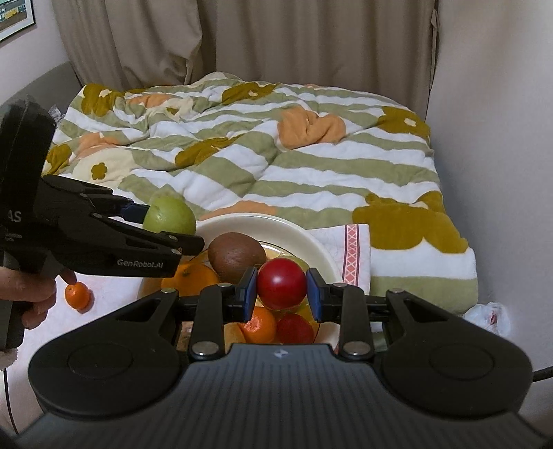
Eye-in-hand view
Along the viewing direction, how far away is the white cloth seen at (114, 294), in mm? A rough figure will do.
Approx. 256 mm
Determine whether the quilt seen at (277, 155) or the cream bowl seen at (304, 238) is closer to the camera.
The cream bowl
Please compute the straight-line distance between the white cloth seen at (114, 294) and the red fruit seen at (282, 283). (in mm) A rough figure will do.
Approx. 246 mm
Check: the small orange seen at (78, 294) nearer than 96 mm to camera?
No
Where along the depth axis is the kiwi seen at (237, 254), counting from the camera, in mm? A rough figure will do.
Approx. 241 mm
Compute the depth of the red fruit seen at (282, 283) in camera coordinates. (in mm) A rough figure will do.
Approx. 128 mm
